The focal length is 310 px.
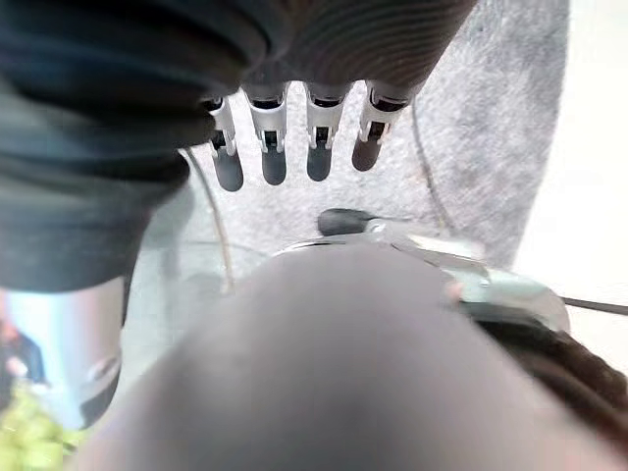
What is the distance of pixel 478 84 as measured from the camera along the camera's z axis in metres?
0.585

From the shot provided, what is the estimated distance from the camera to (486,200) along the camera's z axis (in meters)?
0.606

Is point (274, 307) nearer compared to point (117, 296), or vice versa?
point (117, 296)

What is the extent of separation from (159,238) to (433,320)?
696 mm

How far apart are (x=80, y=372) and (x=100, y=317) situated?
1.6 cm

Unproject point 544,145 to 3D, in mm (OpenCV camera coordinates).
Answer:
(468, -197, 583)

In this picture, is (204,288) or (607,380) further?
(204,288)

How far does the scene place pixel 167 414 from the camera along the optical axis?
0.096 meters

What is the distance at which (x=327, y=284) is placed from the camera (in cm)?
14.3

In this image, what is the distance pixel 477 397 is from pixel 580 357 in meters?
0.042

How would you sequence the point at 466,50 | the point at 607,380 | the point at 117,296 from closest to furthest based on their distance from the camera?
the point at 117,296 → the point at 607,380 → the point at 466,50

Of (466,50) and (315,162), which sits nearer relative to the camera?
(315,162)

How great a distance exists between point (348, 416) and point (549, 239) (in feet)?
2.303

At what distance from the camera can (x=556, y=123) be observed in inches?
22.69

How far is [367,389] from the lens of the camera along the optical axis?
0.311 feet

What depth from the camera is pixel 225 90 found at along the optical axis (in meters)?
0.061

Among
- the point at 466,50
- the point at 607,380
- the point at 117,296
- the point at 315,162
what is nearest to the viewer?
the point at 117,296

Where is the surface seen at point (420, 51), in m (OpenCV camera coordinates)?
(0.031, -0.049, 0.077)

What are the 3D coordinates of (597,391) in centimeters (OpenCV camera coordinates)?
(8.8, 4.1, 8.9)

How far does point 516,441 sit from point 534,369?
29mm

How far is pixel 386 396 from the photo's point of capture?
3.60 inches

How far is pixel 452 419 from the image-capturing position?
8.3 centimetres

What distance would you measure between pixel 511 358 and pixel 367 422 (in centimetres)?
5.4
